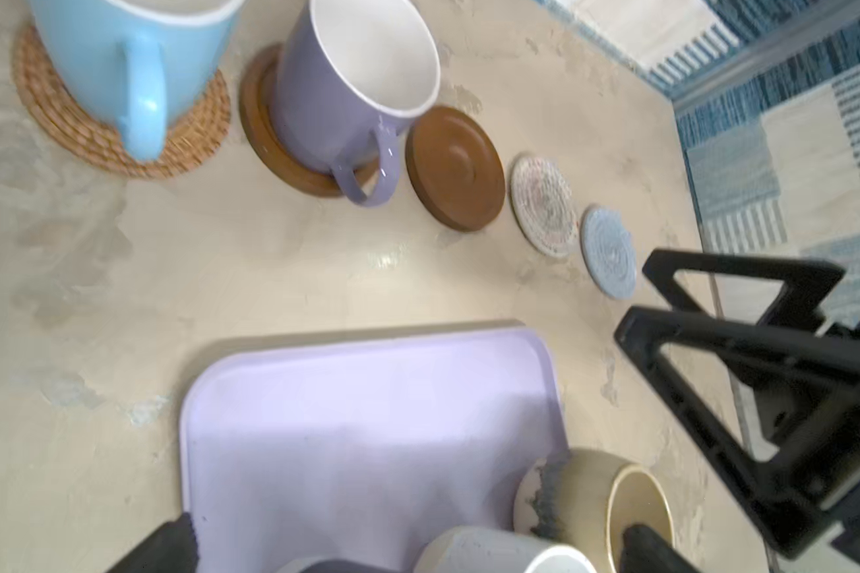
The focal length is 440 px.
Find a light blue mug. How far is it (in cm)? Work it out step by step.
Pixel: (116, 26)
Opposite edges: (41, 37), (228, 37)
Apparent size = 228 − 41 = 187 px
True size ≈ 7.7 cm
Depth = focal length × true size ÷ apparent size = 440 × 7.7 ÷ 187 = 18.1 cm
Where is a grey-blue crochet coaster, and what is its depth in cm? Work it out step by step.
Pixel: (604, 235)
Opposite edges: (596, 205), (620, 299)
Apparent size = √((620 − 596)² + (299 − 205)²) = 97 px
True size ≈ 10.7 cm
Depth = focal length × true size ÷ apparent size = 440 × 10.7 ÷ 97 = 48.5 cm
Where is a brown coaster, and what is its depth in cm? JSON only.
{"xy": [195, 136], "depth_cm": 27.2}
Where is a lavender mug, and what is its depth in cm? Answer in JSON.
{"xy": [380, 45], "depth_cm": 29.2}
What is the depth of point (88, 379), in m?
0.220
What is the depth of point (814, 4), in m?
0.637
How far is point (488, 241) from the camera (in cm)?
41.1
